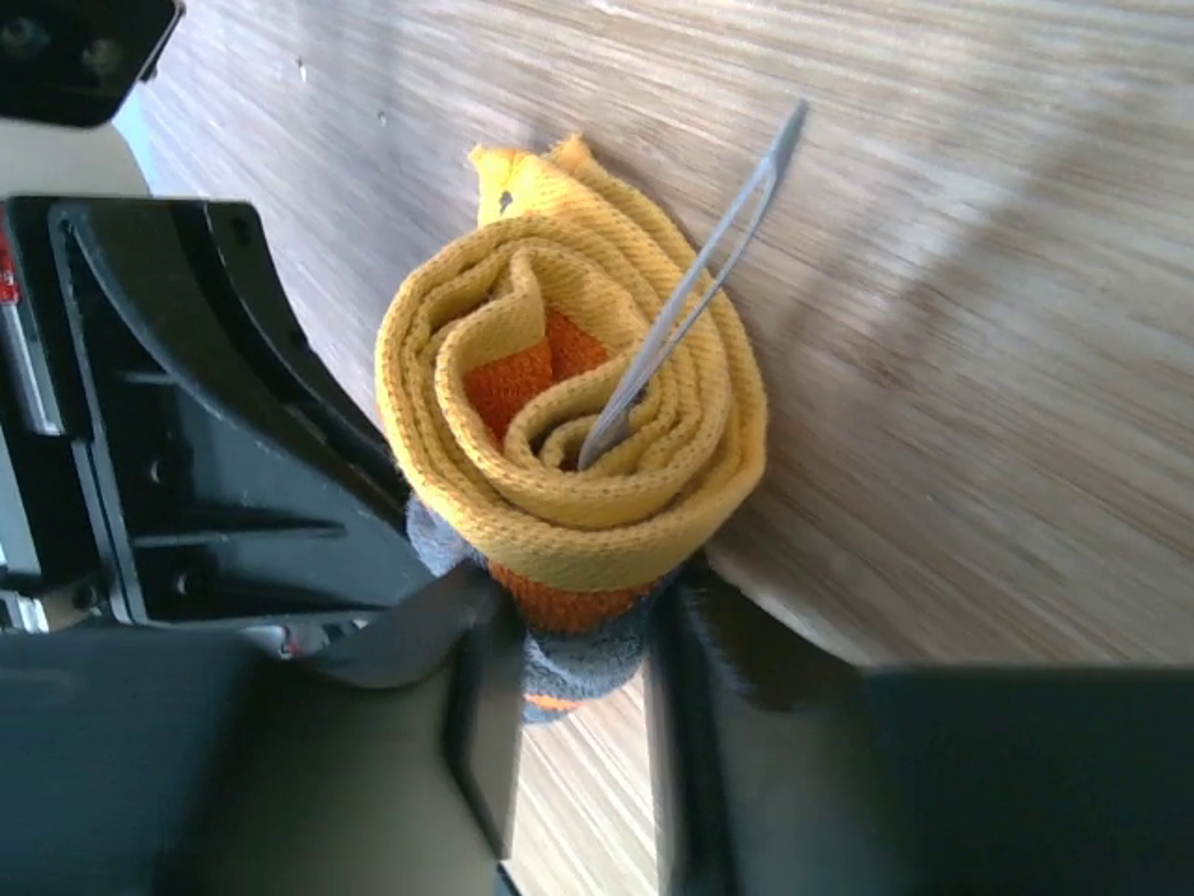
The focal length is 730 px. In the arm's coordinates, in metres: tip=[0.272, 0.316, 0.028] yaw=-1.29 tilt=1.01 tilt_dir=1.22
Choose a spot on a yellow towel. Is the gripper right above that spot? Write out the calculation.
Yellow towel: pixel (508, 340)
Spot straight below the gripper: (644, 515)
Gap right in the picture: about 0.007 m, after correcting for the viewing angle (in raw pixels, the point is left of the landing spot)
Gap up in the picture: about 0.044 m
Picture right, in the arm's axes = (cos(yaw), sin(yaw)) = (cos(-1.29), sin(-1.29)) = (0.277, -0.961)
Picture up, in the arm's axes = (-sin(yaw), cos(yaw)) = (0.961, 0.277)
Move = gap right * picture right + gap up * picture up = 0.007 * (0.277, -0.961) + 0.044 * (0.961, 0.277) = (0.044, 0.005) m
Goal = tip + move = (0.272, 0.316) + (0.044, 0.005) = (0.316, 0.321) m
Length of the move = sqrt(0.044^2 + 0.005^2) = 0.044 m
Lined up (within 0.02 m)? 0.044 >= 0.02, so no
